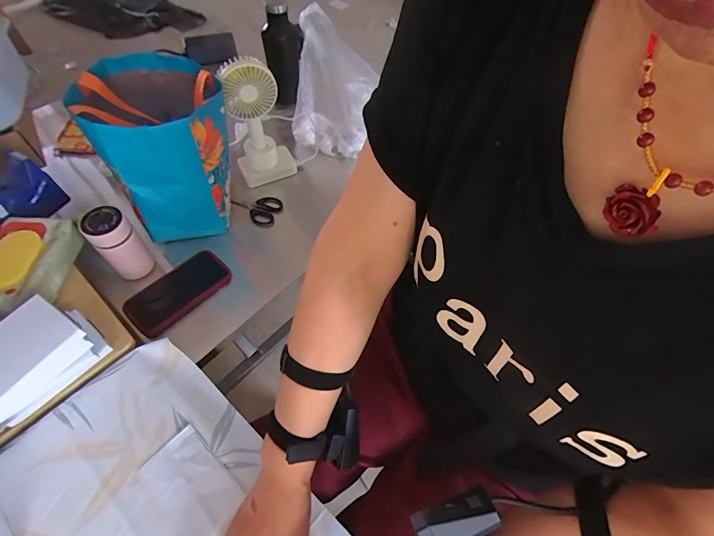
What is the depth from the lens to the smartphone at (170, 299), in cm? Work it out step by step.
Edges: (133, 325), (221, 260)
Real span parallel to the image plane ≈ 18.8 cm
Span in the image = √((221 − 133)² + (325 − 260)²) = 109 px
Focal length ≈ 380 px
Distance from the camera = focal length × real span / span in the image = 380 × 18.8 / 109 = 65.5 cm
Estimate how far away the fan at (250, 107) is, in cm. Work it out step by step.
Edges: (241, 57), (271, 182)
Real span parallel to the image plane ≈ 25.0 cm
Span in the image = √((271 − 241)² + (182 − 57)²) = 129 px
Distance from the camera = focal length × real span / span in the image = 380 × 25.0 / 129 = 73.6 cm
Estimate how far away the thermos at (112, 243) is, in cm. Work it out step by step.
Edges: (89, 210), (147, 275)
Real span parallel to the image plane ≈ 14.5 cm
Span in the image = √((147 − 89)² + (275 − 210)²) = 87 px
Distance from the camera = focal length × real span / span in the image = 380 × 14.5 / 87 = 63.3 cm
